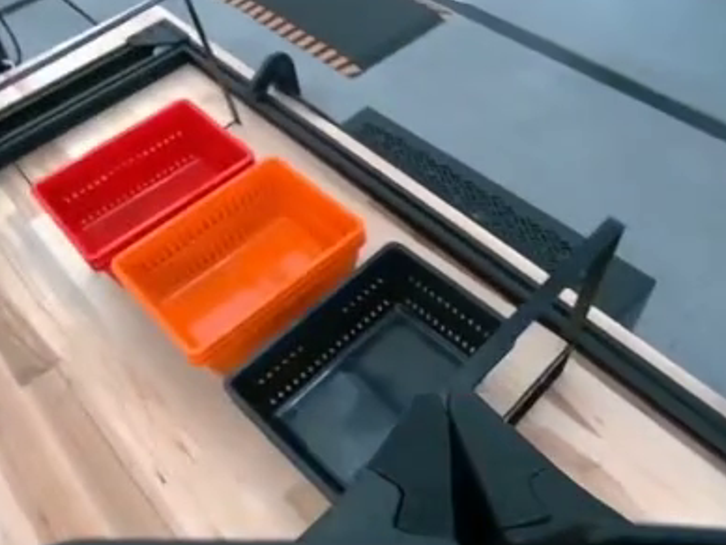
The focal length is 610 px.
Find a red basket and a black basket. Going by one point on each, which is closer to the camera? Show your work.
Red basket: at (135, 180), depth ≈ 53.2 cm
Black basket: at (377, 349), depth ≈ 46.2 cm
Compare the depths: 46.2 < 53.2
Answer: black basket
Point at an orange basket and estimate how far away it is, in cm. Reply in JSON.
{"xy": [236, 265], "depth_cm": 50.8}
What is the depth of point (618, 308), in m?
0.838
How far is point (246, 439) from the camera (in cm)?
48.0
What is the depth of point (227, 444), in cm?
48.0
